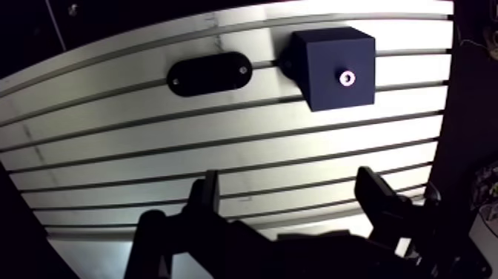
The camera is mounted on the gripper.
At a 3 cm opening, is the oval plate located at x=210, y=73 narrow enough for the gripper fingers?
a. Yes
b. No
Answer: b
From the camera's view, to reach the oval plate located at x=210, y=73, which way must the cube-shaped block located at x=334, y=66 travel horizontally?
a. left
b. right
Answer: a
